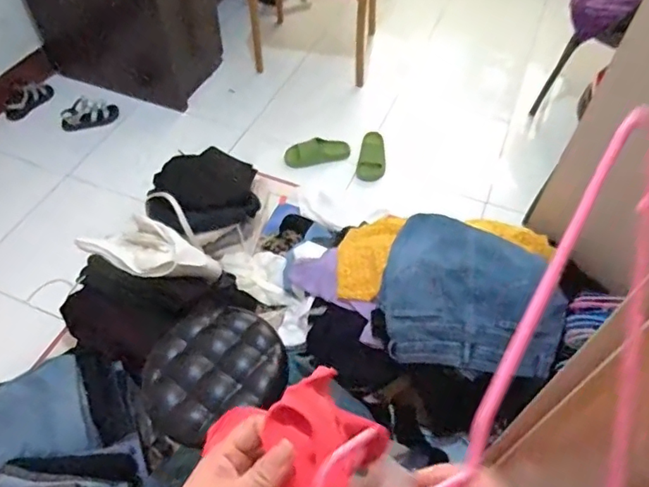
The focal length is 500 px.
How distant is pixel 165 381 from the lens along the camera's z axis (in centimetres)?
106.3

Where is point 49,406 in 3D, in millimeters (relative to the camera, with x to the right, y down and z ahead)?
(-644, 383, 1179)

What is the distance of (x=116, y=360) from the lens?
4.080 feet

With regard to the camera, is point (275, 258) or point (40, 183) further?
point (40, 183)

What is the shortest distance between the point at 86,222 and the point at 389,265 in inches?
47.10

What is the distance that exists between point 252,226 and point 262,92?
0.75 m

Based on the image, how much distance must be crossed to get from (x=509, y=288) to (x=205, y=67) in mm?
1622

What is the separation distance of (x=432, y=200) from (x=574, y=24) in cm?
84.3

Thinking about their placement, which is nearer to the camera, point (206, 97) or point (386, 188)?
point (386, 188)

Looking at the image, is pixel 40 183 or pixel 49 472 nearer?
pixel 49 472

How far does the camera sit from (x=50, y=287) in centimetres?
157.0

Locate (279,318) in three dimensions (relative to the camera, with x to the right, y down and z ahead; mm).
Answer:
(-126, 209, 1399)

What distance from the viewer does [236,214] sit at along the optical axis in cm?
158.2

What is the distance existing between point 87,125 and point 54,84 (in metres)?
0.27

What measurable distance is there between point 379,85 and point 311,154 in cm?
51.9

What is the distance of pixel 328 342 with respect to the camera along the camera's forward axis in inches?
50.87

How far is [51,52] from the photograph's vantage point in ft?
6.55

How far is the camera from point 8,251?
5.473 feet

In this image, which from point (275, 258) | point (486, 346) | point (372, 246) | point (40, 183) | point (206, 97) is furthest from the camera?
point (206, 97)

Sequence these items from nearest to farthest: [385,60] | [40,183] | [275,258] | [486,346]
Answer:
[486,346], [275,258], [40,183], [385,60]

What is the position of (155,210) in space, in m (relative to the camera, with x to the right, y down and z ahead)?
(-0.495, -0.096, 1.476)

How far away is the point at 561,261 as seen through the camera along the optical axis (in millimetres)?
277

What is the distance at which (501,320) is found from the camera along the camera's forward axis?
107.4cm
